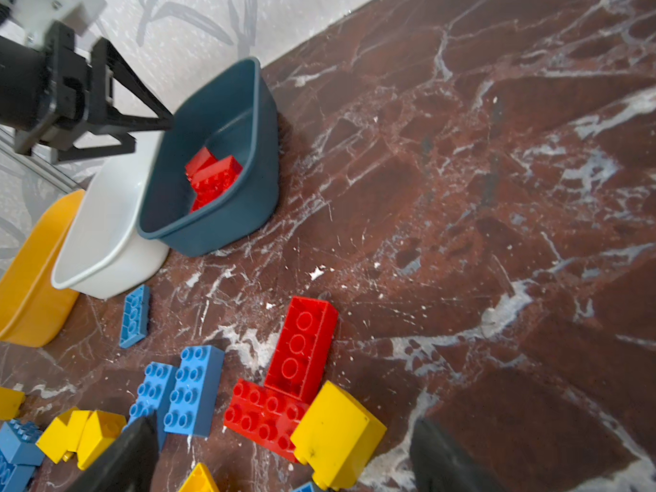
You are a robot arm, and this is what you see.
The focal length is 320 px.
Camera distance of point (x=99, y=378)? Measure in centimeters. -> ~33.4 centimeters
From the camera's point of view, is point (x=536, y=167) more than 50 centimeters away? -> Nope
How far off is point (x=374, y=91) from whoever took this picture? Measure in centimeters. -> ~36.4 centimeters
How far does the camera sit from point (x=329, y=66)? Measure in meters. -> ~0.433 meters
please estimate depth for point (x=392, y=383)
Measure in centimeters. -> ~21.0 centimeters
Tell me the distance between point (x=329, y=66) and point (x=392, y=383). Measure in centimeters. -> ~37.7 centimeters
